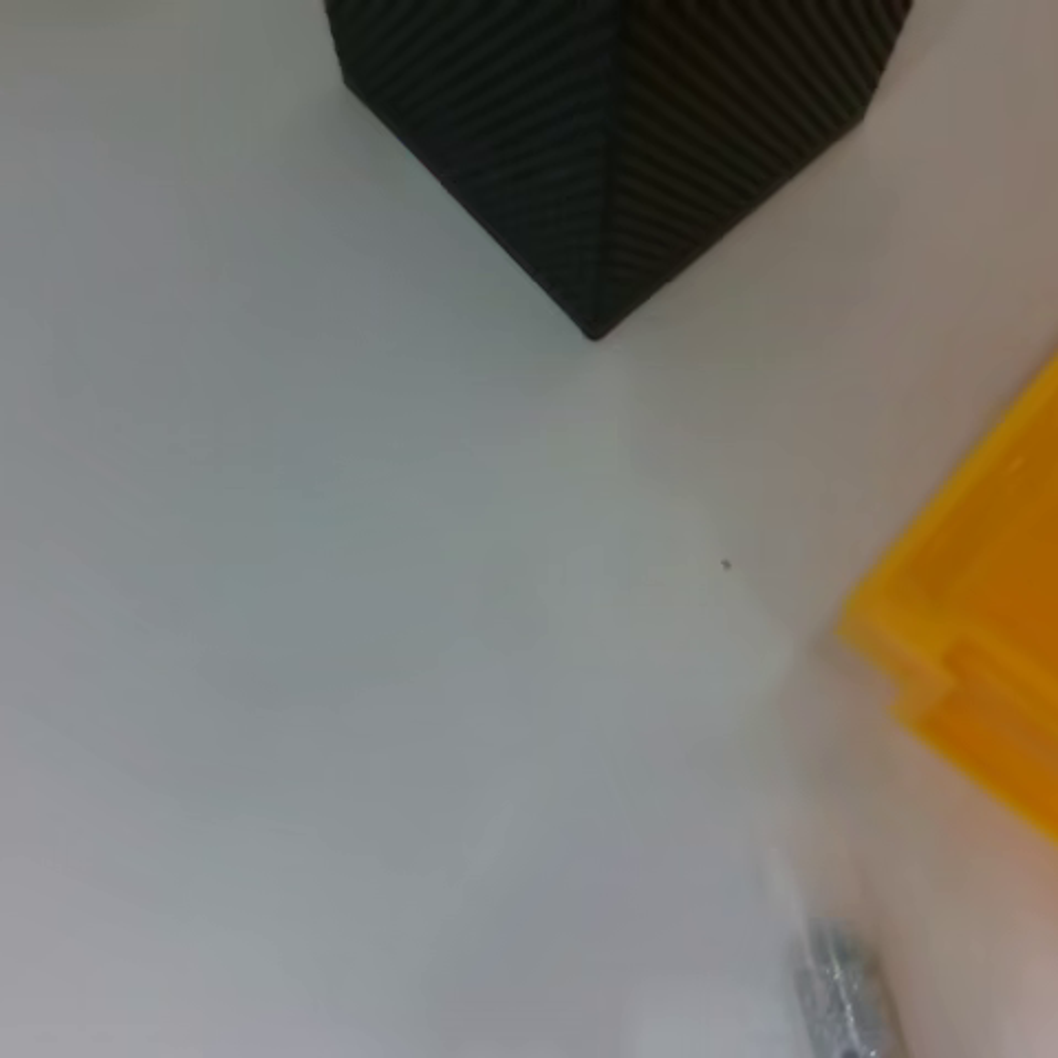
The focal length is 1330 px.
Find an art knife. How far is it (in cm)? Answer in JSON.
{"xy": [847, 1003], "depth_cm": 21.5}
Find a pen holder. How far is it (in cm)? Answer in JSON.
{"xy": [616, 111], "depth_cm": 17.1}
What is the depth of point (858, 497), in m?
0.238
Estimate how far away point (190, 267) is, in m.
0.244
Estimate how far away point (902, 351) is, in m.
0.245
